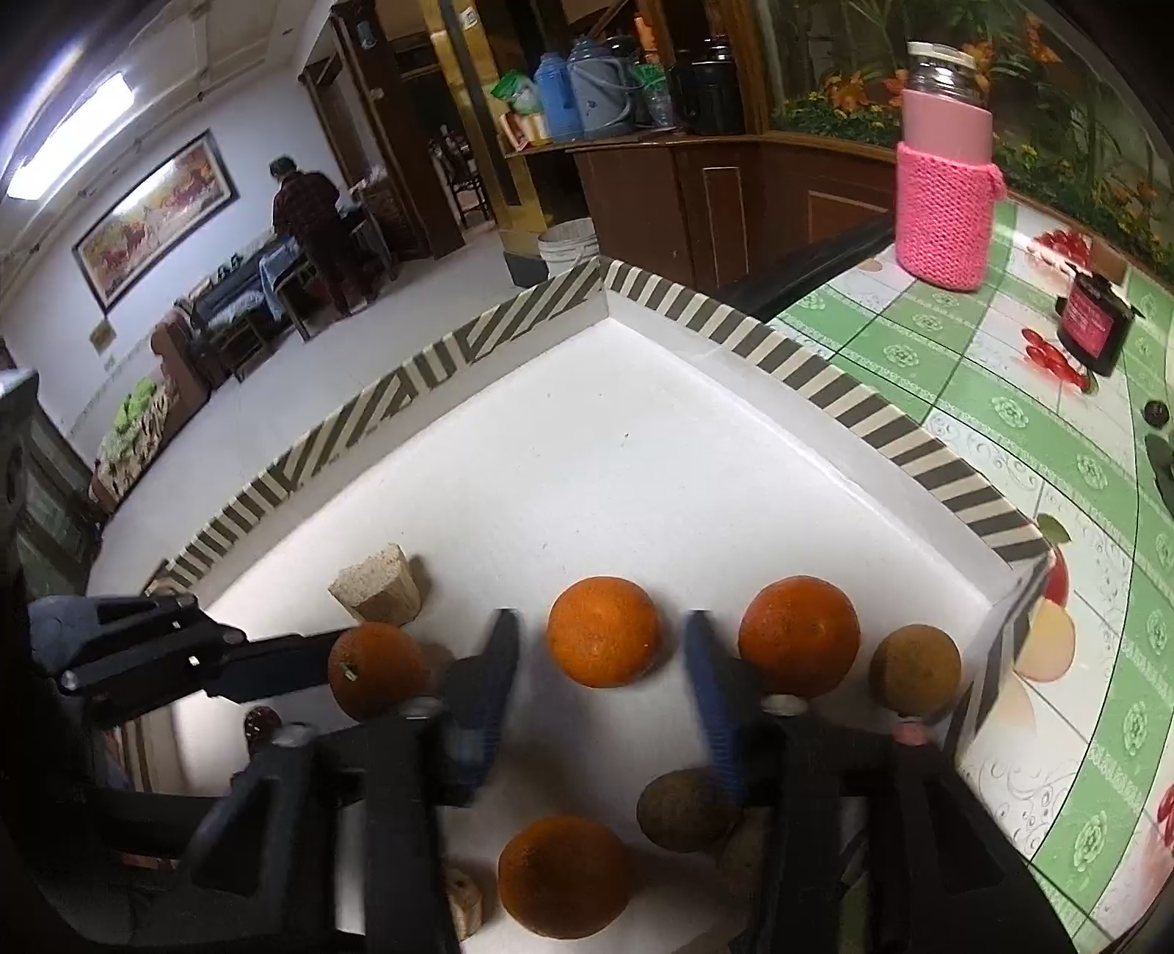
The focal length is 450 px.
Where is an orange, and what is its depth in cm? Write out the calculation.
Pixel: (602, 630)
Endpoints: (546, 632), (666, 632)
Apparent size = 666 - 546 = 120 px
True size ~ 3.2 cm
Depth = focal length * true size / apparent size = 450 * 3.2 / 120 = 12.0 cm
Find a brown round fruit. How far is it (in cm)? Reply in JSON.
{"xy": [682, 812], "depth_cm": 8.5}
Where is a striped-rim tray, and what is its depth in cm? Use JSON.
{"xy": [469, 344], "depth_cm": 18.6}
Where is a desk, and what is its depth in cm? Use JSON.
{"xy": [954, 382], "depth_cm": 17.4}
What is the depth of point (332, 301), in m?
2.679
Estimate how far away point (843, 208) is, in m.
0.856
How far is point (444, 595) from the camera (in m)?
0.151
